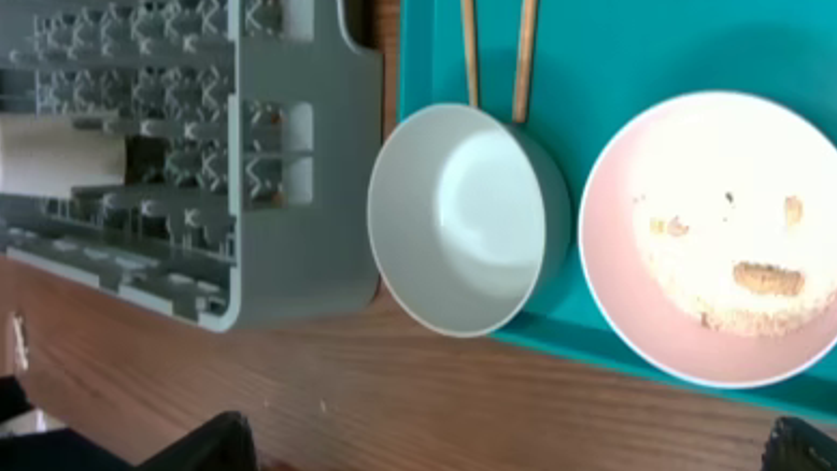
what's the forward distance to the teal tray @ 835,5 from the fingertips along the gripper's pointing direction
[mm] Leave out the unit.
231
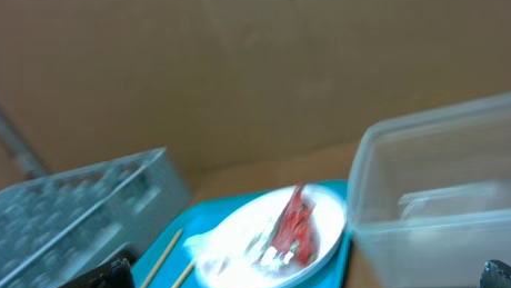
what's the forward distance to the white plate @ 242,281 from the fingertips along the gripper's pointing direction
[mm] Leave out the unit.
228
